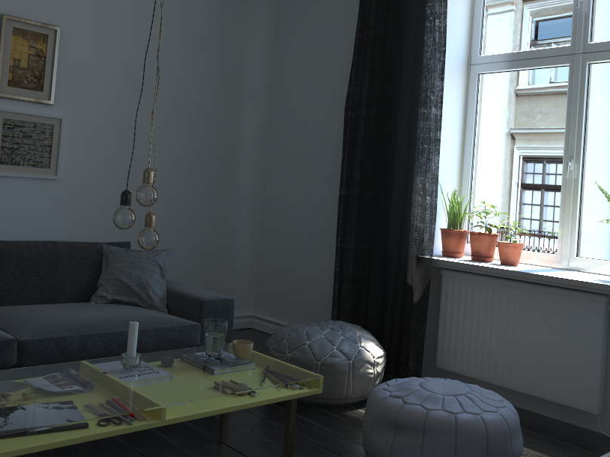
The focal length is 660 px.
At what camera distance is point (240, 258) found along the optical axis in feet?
17.2

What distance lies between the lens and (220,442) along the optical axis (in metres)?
2.94

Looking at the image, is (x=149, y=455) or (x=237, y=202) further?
(x=237, y=202)

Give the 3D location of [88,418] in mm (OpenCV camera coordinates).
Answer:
(-3221, 2804, 10128)

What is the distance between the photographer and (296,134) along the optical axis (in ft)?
16.5

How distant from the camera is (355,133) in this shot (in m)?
4.37

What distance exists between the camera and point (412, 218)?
13.3 ft

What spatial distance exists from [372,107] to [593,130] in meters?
1.35

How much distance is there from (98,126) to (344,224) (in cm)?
176

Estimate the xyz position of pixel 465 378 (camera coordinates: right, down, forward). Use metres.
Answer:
(0.97, 0.90, 4.04)

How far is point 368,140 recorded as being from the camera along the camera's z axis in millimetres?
4296

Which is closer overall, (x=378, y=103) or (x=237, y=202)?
(x=378, y=103)

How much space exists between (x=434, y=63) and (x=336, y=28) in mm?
1106

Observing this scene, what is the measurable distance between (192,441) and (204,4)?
10.4 feet

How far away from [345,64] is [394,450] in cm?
296

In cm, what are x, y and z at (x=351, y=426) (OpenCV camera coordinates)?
(22, 95, 327)

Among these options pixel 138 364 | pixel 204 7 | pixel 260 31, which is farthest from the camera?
pixel 260 31

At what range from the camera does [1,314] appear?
3.42 m

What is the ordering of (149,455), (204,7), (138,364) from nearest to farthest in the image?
(138,364)
(149,455)
(204,7)

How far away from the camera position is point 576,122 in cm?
389

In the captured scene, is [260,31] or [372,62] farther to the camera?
[260,31]

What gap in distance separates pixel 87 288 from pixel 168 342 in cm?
77

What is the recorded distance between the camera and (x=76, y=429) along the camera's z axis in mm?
2007
